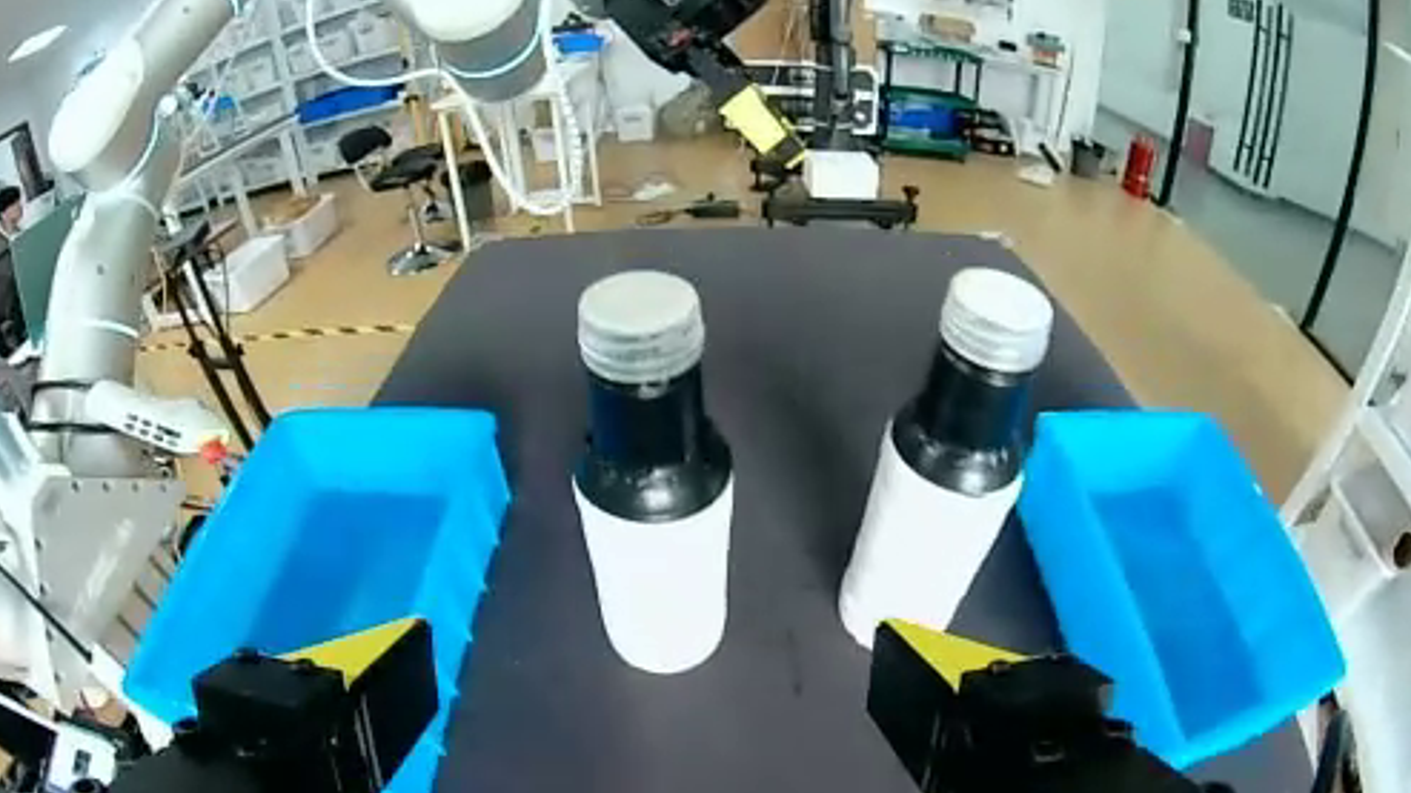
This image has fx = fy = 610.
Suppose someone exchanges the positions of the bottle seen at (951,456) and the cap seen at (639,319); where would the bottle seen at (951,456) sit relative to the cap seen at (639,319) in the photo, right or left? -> Left
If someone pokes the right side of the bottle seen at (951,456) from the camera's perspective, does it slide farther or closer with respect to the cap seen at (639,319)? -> Closer
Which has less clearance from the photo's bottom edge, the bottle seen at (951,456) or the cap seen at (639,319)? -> The bottle
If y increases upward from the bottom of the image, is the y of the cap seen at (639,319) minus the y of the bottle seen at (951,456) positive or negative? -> Positive
